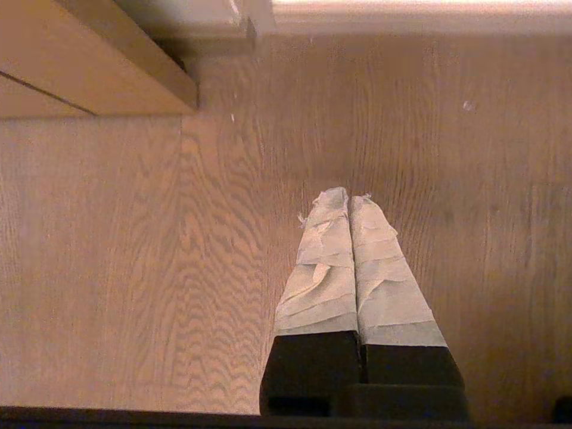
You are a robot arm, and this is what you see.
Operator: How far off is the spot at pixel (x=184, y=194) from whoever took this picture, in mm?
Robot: roughly 594 mm
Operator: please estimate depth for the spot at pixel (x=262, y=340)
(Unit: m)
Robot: roughly 0.577 m
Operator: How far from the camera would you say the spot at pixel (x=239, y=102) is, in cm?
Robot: roughly 58.7 cm
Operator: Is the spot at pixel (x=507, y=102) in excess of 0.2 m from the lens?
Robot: yep
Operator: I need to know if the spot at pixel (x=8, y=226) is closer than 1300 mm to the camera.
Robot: yep
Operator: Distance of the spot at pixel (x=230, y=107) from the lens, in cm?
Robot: roughly 58.9 cm
